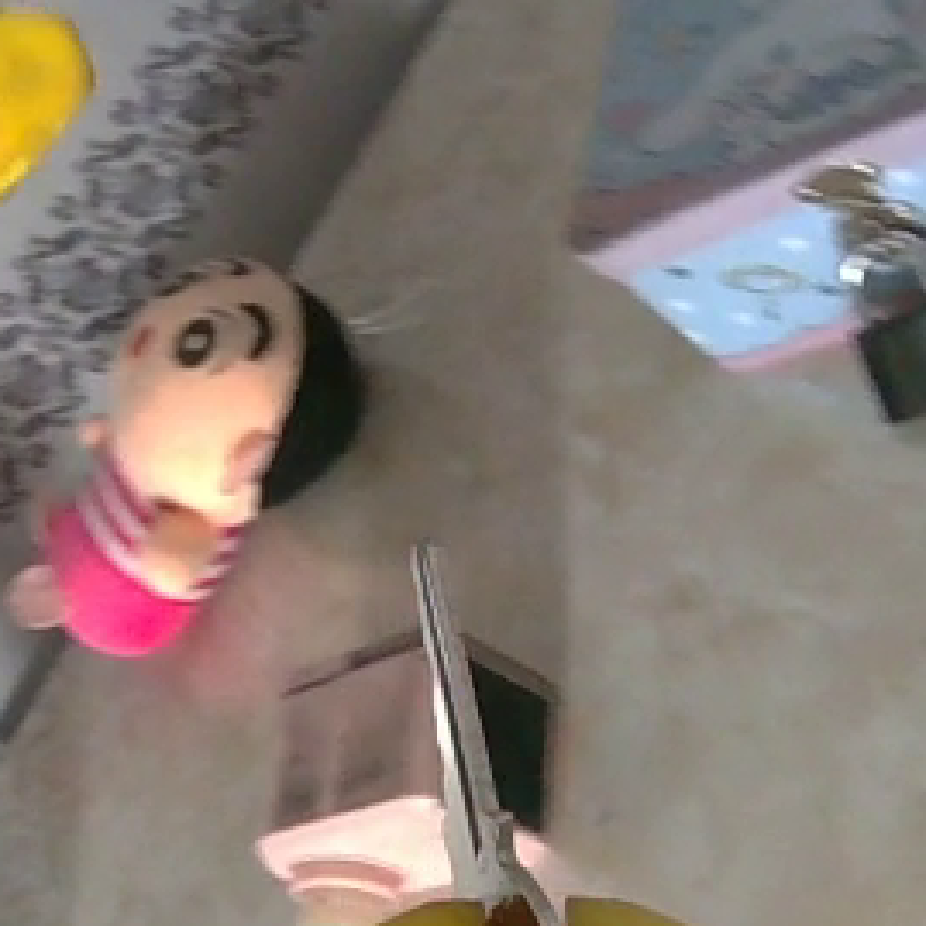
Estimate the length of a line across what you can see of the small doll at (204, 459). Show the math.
Actual size: about 17.4 cm
Edges: (115, 652), (287, 281)
Size in pixels = sqrt((287 - 115)^2 + (652 - 281)^2) = 409 px
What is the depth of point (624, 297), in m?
0.49
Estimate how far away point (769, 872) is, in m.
0.34
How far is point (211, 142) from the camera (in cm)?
74.5
